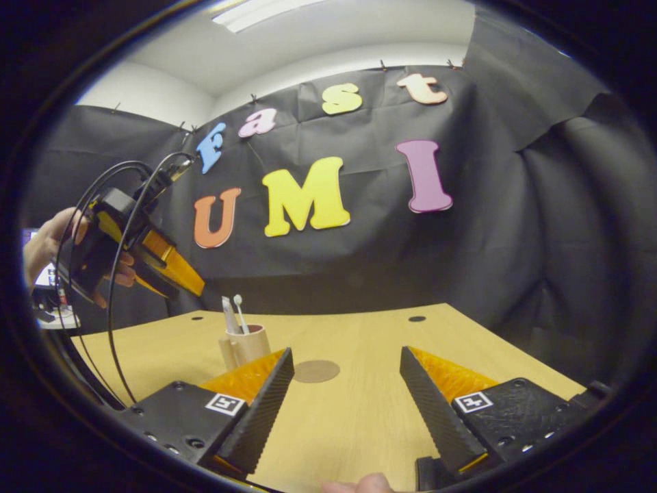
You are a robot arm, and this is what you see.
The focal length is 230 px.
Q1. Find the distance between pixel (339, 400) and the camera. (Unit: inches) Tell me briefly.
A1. Pixel (339, 400) appears at a camera distance of 9.7 inches.

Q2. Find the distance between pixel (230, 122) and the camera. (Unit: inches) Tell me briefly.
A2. Pixel (230, 122) appears at a camera distance of 43.3 inches.

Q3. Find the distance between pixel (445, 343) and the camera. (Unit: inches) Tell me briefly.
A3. Pixel (445, 343) appears at a camera distance of 14.8 inches.

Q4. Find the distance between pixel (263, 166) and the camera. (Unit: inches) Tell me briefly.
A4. Pixel (263, 166) appears at a camera distance of 37.2 inches.

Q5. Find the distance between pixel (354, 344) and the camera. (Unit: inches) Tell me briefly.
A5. Pixel (354, 344) appears at a camera distance of 18.7 inches.

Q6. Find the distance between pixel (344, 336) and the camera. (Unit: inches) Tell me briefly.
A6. Pixel (344, 336) appears at a camera distance of 21.0 inches.

